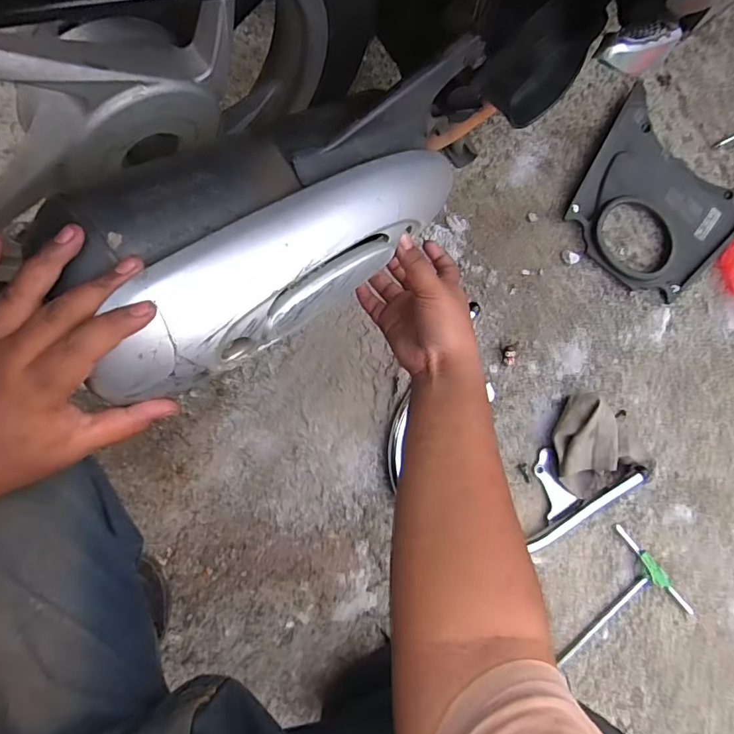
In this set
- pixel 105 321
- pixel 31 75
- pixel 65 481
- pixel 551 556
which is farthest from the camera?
pixel 551 556

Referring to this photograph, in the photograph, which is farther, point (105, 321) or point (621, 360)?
point (621, 360)

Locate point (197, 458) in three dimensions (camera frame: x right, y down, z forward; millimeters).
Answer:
(-243, 131, 700)

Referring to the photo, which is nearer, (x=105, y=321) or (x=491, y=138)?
(x=105, y=321)

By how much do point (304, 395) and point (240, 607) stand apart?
31.6 centimetres

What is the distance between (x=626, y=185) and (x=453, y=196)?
0.870ft

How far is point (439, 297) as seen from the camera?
438 mm

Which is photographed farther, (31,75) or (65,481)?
(65,481)

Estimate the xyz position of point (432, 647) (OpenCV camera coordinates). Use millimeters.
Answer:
(43, 183, 322)

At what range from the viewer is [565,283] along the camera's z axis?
76.2 cm

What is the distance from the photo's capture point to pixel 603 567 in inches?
29.71

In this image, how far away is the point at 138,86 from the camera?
35.9 centimetres

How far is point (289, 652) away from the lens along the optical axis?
2.312ft

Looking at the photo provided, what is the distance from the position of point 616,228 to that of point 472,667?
69.3 centimetres

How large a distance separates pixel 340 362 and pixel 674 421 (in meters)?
0.522

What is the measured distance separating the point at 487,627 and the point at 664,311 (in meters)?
0.635

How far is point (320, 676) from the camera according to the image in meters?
0.713

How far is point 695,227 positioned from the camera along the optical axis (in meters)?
0.767

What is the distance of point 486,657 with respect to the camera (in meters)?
0.305

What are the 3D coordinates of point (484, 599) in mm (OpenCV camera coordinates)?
(79, 157, 334)

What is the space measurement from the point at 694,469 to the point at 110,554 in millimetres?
811

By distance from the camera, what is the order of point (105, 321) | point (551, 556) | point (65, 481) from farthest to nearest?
point (551, 556) → point (65, 481) → point (105, 321)

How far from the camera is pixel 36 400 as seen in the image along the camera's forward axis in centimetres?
27.0
